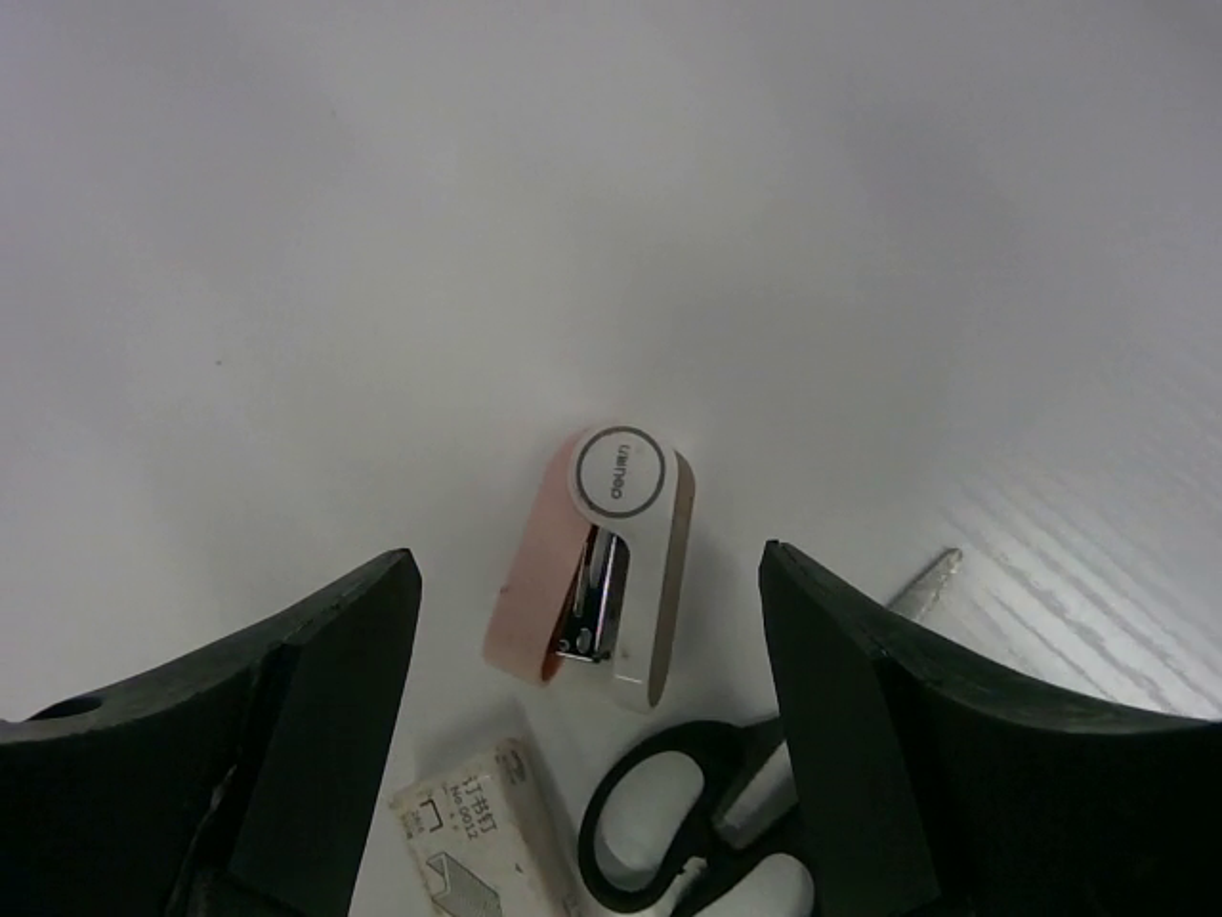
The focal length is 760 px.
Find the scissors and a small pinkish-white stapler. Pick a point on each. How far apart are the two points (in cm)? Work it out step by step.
Scissors: at (728, 753), depth: about 17.9 cm
Small pinkish-white stapler: at (596, 574), depth: about 18.0 cm
Offset across the image: about 5.3 cm
Depth offset = 18.0 - 17.9 = 0.1 cm
Distance = sqrt(offset across the image^2 + depth offset^2) = sqrt(5.3^2 + 0.1^2) = 5.3 cm
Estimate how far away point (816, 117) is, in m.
0.205
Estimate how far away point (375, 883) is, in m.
0.196
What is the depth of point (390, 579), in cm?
12.8
